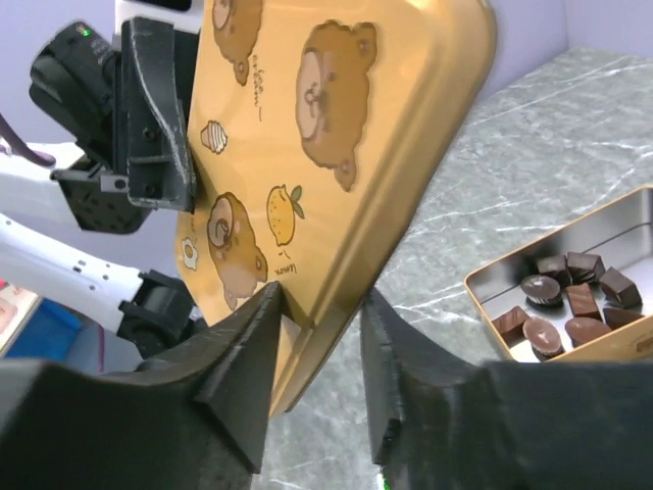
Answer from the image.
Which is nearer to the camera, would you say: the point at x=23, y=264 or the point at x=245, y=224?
point at x=245, y=224
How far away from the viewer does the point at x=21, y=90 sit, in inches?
21.9
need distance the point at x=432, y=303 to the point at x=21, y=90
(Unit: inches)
24.6
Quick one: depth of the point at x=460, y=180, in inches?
22.9
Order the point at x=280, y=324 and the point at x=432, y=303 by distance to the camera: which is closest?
point at x=280, y=324
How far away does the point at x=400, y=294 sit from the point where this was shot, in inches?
18.9
